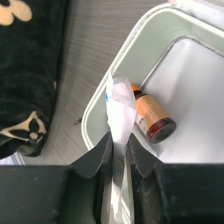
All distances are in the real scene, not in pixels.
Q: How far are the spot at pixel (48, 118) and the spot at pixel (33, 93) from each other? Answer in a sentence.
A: Measured point to point, the spot at pixel (48, 118) and the spot at pixel (33, 93) are 90mm apart.
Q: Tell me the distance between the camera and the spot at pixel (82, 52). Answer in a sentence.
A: From where the picture was taken, the spot at pixel (82, 52) is about 501mm away.
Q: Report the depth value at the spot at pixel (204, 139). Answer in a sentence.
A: Along the camera's viewing axis, the spot at pixel (204, 139) is 233mm out.
